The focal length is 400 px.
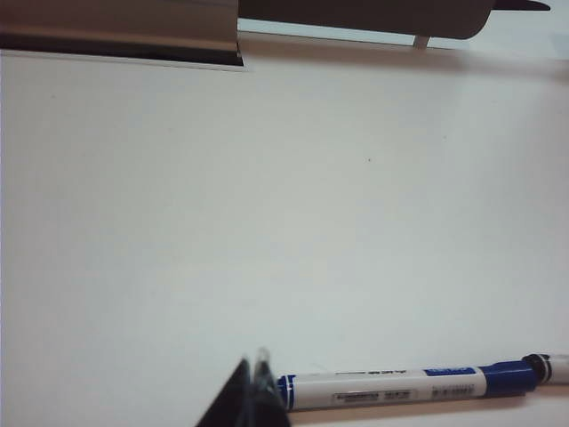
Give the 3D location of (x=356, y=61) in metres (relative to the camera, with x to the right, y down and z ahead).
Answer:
(0.097, -0.228, 0.605)

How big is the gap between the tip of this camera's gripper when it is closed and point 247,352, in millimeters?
133

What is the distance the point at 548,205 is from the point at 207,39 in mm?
478

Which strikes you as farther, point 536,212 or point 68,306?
point 536,212

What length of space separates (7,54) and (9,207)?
0.290 meters

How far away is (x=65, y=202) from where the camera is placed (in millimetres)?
293

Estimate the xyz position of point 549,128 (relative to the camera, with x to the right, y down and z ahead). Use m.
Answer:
(0.327, -0.109, 0.515)

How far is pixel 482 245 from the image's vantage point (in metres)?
0.319

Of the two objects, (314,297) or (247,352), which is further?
(314,297)

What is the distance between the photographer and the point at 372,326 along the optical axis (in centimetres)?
24.6

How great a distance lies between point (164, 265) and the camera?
261mm

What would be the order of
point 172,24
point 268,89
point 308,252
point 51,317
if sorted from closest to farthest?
point 51,317 < point 308,252 < point 268,89 < point 172,24

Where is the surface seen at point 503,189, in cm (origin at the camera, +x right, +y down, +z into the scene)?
(20.2, -2.4, 38.7)

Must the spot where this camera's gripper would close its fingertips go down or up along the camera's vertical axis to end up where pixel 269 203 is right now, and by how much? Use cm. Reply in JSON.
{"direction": "up", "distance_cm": 4.7}

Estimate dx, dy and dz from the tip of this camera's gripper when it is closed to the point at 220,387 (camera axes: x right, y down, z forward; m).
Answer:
(-0.027, 0.050, 0.111)

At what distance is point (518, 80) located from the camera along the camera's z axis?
64.1cm

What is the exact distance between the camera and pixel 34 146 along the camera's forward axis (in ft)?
1.112

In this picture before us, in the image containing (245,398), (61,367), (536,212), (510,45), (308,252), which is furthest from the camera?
(510,45)

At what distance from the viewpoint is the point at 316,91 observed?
0.504m

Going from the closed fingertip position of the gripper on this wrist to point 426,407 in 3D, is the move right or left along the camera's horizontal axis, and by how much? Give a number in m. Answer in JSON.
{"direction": "right", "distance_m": 0.079}

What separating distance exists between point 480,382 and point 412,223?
14.1 cm

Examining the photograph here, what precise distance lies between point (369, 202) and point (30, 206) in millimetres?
256

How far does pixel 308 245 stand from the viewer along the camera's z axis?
29.3 centimetres

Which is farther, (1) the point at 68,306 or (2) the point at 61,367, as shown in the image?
(1) the point at 68,306

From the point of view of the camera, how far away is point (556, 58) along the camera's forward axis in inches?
30.46

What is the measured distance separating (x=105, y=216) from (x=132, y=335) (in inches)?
4.09

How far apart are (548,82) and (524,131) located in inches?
9.34
